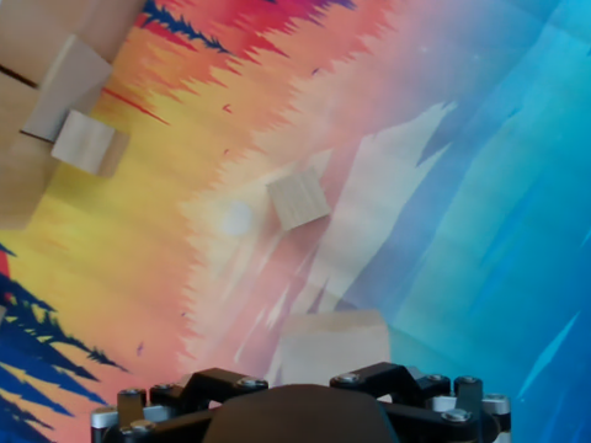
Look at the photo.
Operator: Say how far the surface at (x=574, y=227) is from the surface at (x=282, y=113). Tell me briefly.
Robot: Just about 19.9 centimetres.
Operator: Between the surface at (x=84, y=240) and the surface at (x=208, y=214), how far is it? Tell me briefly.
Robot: ~8.2 centimetres
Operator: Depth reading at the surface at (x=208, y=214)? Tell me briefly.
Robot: Around 35.8 centimetres.
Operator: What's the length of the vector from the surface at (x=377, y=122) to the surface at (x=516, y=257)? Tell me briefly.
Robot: 12.3 centimetres
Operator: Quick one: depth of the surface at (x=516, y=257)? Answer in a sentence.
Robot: I'd say 35.2 centimetres.
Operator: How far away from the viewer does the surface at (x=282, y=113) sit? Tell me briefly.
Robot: 35.7 centimetres.
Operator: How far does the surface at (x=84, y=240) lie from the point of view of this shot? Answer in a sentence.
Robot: I'd say 36.1 centimetres.
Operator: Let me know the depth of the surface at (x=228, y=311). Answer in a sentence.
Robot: It's about 35.7 centimetres away.
